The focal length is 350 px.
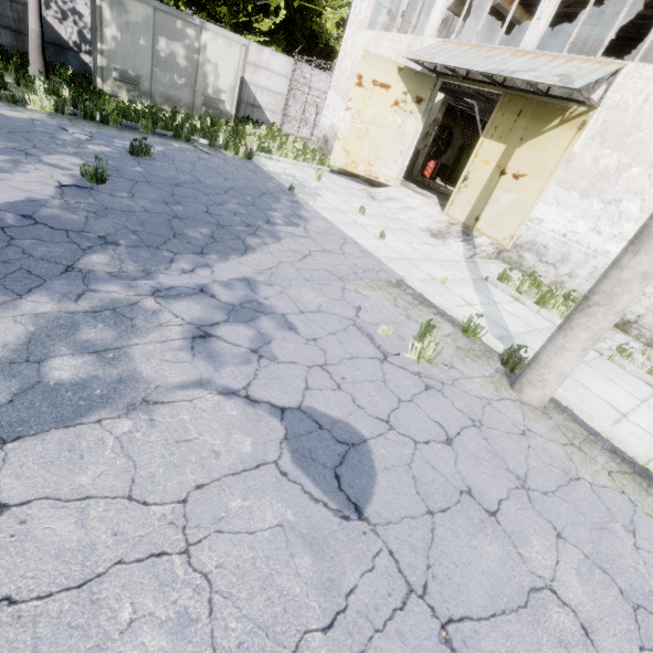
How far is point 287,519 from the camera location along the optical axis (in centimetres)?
252

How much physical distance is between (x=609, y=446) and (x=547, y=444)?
43.1 inches

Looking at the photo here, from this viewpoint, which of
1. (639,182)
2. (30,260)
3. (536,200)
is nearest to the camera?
(30,260)

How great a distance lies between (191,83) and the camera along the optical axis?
14.8 metres

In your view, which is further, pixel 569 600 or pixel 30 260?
pixel 30 260

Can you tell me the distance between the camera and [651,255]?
373 centimetres

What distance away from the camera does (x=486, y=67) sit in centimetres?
983

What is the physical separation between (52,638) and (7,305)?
9.51ft

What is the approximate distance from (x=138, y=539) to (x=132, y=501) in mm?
257

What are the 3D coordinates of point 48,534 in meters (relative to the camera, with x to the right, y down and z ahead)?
(-1.60, 1.19, 2.01)

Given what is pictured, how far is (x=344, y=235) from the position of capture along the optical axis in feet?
27.6

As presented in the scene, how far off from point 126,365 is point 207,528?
65.6 inches

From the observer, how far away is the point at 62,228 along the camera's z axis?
4.73m

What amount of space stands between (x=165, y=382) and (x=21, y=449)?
3.48 feet

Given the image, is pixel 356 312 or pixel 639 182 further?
pixel 639 182

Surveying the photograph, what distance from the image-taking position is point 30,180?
5.59m

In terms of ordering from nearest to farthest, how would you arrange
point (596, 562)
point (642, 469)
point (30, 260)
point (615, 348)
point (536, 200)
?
1. point (596, 562)
2. point (30, 260)
3. point (642, 469)
4. point (615, 348)
5. point (536, 200)

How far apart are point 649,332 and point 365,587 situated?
10032 mm

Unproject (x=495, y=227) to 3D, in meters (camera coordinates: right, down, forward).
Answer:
(5.42, -3.20, 11.42)

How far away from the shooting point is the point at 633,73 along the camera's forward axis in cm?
854

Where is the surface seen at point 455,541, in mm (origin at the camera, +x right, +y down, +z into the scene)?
(1012, 1688, 2804)

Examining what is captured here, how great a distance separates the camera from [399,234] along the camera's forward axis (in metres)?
10.1

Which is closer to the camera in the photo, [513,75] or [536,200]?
[513,75]
